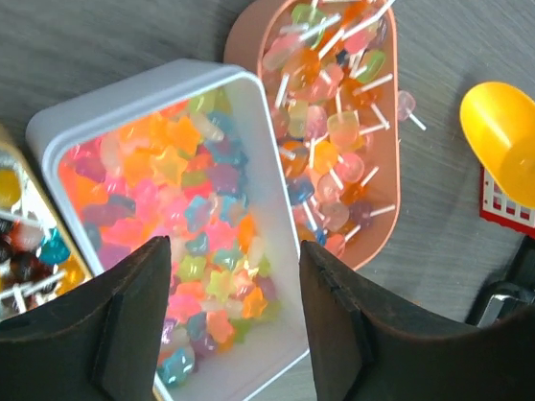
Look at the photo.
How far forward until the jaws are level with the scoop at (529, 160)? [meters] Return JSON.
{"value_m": 0.170}

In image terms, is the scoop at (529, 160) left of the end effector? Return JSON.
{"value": false}

